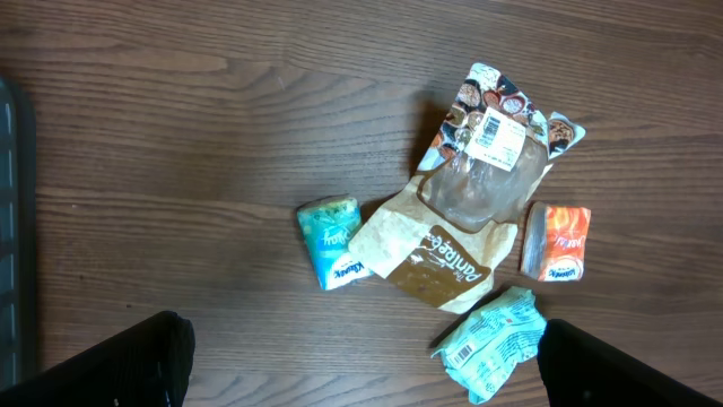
Need to align with the packet near (493, 343): what's my horizontal and vertical correction in m?
Answer: Needs 0.128 metres right and 0.208 metres down to point at the packet near (493, 343).
How far is the white barcode label near (498, 137) from my fingertips in m?
Answer: Something like 0.244 metres.
How far apart are the jaw tips and the orange snack bag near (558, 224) in m?
Answer: Close to 0.318 metres.
what's the forward distance to the packet near (493, 343) from the fingertips along the gripper's pointing direction
In m, please.
Answer: Something like 0.193 metres.
